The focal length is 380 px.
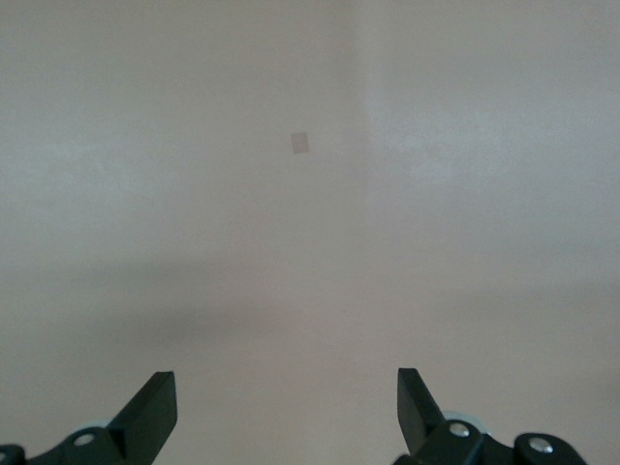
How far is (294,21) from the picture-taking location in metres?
0.53

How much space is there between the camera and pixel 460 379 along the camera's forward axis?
23.23 inches

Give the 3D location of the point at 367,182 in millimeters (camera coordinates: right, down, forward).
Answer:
(81, -80, 556)

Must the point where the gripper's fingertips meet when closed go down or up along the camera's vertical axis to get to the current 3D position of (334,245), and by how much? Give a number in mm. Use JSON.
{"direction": "up", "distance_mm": 49}

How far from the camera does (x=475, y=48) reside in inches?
21.21

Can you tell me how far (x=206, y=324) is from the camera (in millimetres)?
573

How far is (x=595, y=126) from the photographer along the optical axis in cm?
55.3

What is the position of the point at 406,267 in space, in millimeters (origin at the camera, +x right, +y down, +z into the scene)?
(142, 47, 570)

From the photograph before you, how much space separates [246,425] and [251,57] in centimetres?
55.9

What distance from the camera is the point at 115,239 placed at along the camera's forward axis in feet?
1.83

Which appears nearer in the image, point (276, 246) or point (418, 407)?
point (418, 407)

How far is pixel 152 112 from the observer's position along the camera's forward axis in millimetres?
540

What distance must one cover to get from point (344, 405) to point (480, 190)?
0.39 metres

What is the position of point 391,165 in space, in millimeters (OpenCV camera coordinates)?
(116, -106, 554)

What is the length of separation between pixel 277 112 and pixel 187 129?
0.13 metres

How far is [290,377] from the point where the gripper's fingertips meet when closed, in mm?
450

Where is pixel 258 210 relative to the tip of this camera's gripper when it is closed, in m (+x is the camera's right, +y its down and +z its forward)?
(-0.071, -0.101, 0.393)

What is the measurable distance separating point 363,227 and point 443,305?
0.17 m

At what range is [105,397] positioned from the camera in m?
0.58

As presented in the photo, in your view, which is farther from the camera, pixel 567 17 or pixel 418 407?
pixel 567 17

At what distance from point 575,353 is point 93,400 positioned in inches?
30.02

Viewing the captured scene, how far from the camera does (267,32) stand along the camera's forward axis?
0.53 meters

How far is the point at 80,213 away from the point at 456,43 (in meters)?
0.60

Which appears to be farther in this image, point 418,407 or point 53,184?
point 53,184

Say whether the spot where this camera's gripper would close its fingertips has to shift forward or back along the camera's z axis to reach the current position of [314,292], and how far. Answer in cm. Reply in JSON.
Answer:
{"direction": "forward", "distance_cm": 40.7}
